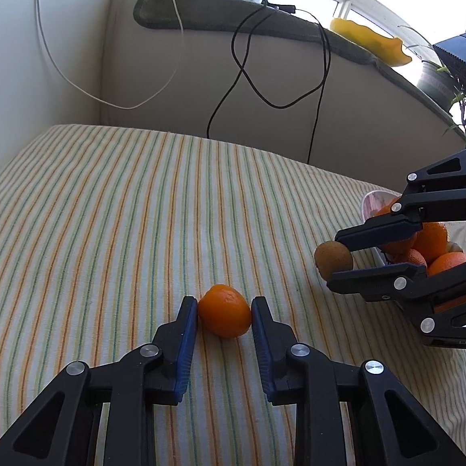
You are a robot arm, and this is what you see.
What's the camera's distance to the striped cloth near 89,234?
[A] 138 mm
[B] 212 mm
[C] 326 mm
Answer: [A]
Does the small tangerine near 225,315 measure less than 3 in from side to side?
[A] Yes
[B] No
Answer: [A]
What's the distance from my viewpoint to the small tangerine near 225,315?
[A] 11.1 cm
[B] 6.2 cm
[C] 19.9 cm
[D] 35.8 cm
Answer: [A]
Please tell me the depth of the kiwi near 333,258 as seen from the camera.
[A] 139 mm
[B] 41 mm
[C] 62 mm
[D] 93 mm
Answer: [A]
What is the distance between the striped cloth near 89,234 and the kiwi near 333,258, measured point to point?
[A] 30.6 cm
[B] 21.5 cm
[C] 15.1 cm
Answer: [C]
